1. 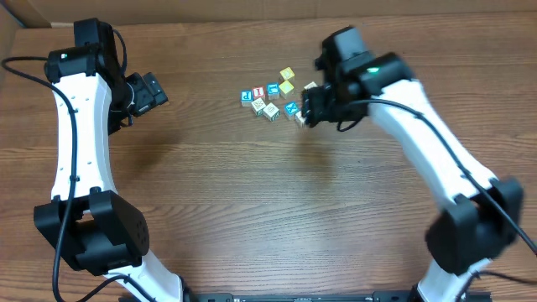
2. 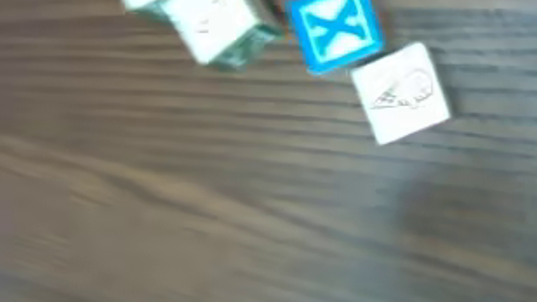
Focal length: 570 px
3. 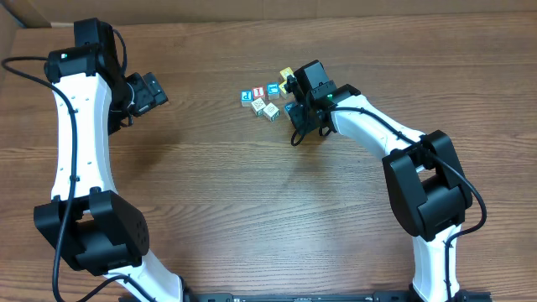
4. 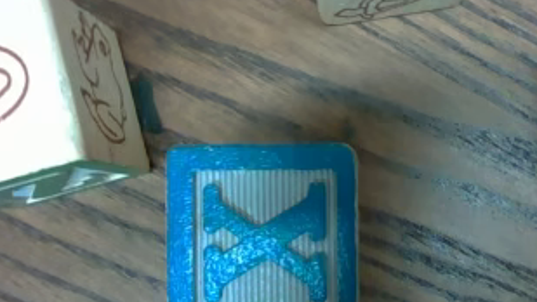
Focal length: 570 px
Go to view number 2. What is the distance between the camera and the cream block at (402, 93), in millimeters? The z-distance from the camera to the cream block at (402, 93) is 207 millimetres.
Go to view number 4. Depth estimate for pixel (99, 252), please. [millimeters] Pixel (99, 252) lies at roughly 123 millimetres from the camera.
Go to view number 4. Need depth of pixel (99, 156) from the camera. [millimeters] Looking through the camera, pixel (99, 156) is about 100 millimetres away.
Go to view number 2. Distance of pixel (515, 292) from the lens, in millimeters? Looking through the camera, pixel (515, 292) is about 221 millimetres away.
